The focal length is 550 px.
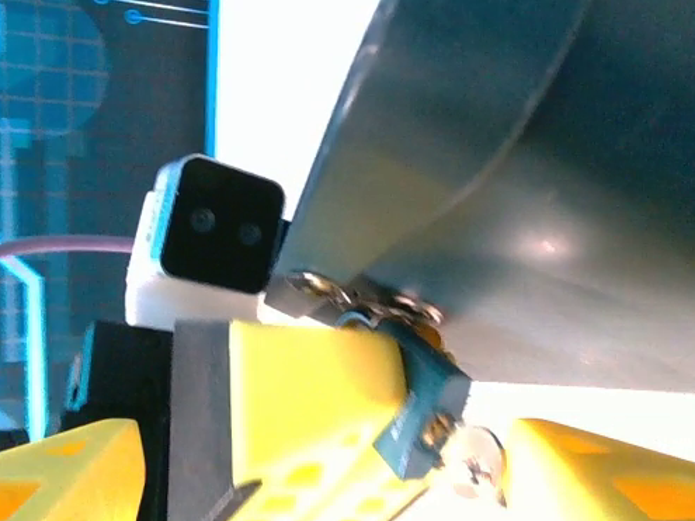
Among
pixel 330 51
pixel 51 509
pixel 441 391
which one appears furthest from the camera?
pixel 330 51

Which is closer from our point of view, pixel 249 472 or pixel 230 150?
pixel 249 472

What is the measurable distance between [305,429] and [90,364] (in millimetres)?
73

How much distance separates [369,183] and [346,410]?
0.174ft

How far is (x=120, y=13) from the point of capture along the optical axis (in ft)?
2.140

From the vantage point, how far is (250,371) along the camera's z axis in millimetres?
116

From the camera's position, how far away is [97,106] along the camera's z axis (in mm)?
657

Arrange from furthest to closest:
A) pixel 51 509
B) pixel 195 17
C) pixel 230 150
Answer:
pixel 195 17 → pixel 230 150 → pixel 51 509

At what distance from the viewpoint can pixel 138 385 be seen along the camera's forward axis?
0.502ft

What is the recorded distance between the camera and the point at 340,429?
108 mm

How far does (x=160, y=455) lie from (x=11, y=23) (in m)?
0.649

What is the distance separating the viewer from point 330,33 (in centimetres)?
39.8

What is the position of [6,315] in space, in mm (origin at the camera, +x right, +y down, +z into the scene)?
(-415, 67, 642)

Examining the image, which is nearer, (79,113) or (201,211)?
(201,211)

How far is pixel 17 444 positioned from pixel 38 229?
532 millimetres

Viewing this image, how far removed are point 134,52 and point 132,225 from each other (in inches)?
8.64

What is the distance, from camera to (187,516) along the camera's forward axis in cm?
12.2

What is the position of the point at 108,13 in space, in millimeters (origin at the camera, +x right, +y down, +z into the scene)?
(-294, -305, 646)

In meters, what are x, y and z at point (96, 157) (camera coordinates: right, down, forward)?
(-0.315, -0.129, 0.665)

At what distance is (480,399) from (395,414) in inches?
7.15

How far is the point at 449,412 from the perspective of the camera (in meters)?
0.106

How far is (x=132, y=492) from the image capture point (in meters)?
0.088

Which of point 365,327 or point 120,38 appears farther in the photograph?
point 120,38
